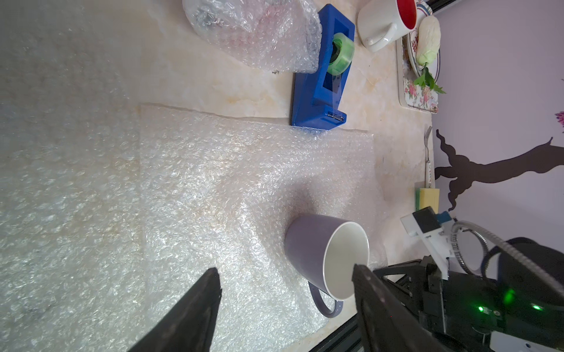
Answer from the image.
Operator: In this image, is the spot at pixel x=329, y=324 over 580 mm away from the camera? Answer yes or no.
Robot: no
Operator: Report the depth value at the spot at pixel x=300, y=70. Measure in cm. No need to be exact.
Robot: 26 cm
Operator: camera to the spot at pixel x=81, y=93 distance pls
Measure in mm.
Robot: 170 mm
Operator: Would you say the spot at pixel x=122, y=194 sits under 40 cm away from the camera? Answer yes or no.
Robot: yes
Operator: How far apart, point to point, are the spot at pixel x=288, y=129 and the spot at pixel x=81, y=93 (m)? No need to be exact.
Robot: 0.22 m
